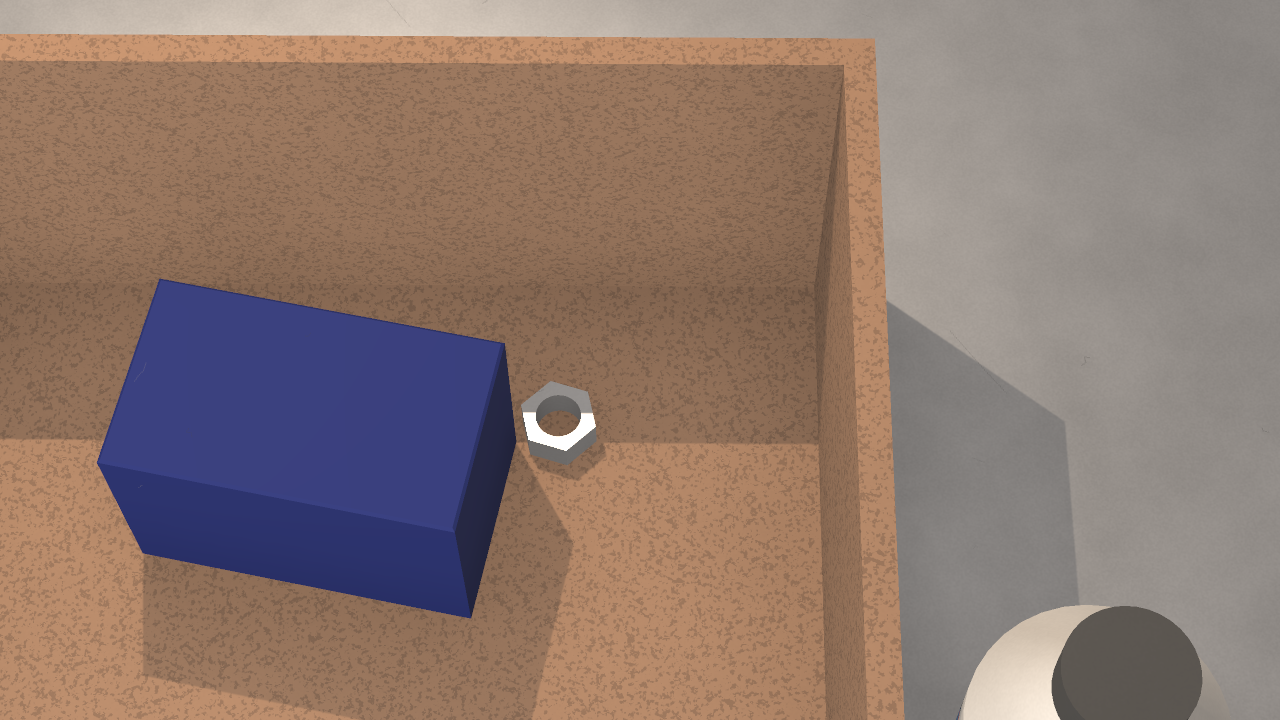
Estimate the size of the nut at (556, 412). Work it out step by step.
Physical span ~ 2.4 cm
Opposite edges: (550, 381), (567, 463)
Span in the image = sqrt((567 - 550)**2 + (463 - 381)**2) = 84 px
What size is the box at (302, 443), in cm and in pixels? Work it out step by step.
Physical span ~ 10.9 cm
Opposite edges: (116, 407), (505, 484)
Span in the image = sqrt((505 - 116)**2 + (484 - 407)**2) = 397 px
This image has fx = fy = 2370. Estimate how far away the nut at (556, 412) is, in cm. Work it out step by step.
Depth = focal length * physical span / span in the image = 2370 * 2.4 / 84 = 67.7 cm
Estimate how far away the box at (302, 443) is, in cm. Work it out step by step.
Depth = focal length * physical span / span in the image = 2370 * 10.9 / 397 = 65.1 cm
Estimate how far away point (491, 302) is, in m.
0.695
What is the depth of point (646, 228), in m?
0.666
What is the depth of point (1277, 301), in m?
0.698
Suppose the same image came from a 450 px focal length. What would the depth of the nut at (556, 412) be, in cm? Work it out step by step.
Depth = focal length * physical span / span in the image = 450 * 2.4 / 84 = 12.9 cm
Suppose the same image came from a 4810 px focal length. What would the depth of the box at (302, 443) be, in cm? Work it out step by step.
Depth = focal length * physical span / span in the image = 4810 * 10.9 / 397 = 132.1 cm
